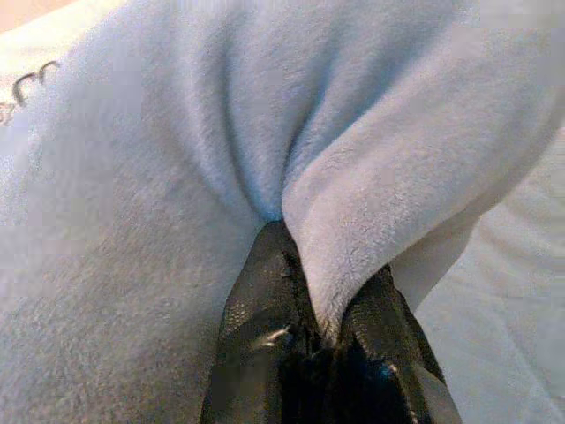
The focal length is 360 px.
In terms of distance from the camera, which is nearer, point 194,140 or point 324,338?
point 324,338

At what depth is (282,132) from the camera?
84mm

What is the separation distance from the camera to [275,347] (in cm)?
5.6

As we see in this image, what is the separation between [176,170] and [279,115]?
1.09 inches

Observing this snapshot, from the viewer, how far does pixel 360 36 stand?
0.259 feet

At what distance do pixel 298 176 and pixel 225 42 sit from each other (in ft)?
0.116

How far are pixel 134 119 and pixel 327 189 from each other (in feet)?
0.159

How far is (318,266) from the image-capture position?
0.065 meters

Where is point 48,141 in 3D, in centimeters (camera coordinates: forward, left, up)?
(7.9, 5.3, 1.5)

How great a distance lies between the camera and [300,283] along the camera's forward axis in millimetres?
64

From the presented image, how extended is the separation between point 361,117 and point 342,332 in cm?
4.6

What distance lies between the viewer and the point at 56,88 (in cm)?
8.2

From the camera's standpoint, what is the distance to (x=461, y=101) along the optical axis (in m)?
0.073

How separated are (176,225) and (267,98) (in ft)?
0.118

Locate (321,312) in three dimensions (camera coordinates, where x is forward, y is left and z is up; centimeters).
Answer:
(6.3, -0.7, -1.8)

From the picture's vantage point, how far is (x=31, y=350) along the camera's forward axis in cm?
6.0

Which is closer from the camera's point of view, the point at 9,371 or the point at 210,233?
the point at 9,371

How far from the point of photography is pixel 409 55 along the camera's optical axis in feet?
0.255

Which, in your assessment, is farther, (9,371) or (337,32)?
(337,32)

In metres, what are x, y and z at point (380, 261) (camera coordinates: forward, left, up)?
(0.064, -0.017, -0.009)
